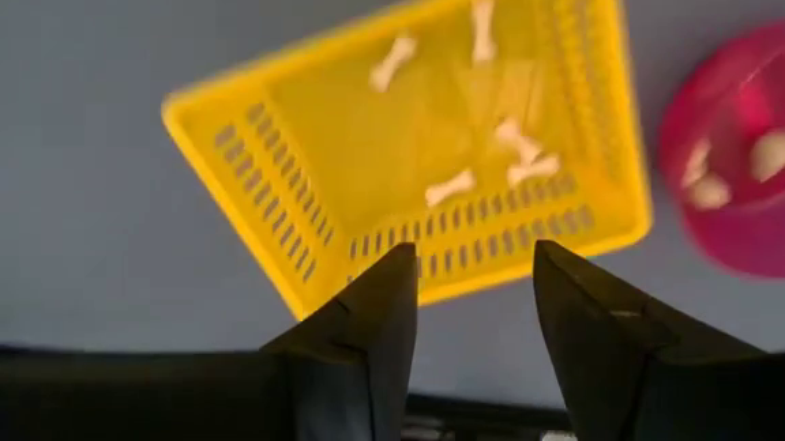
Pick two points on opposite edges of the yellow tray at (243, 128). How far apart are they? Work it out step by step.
True size ~ 15.2 cm
Edge pixels: (222, 208), (630, 84)
Apparent size = sqrt((630 - 222)**2 + (208 - 84)**2) = 426 px
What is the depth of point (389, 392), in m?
0.07
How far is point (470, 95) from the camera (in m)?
0.20
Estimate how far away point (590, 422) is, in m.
0.08
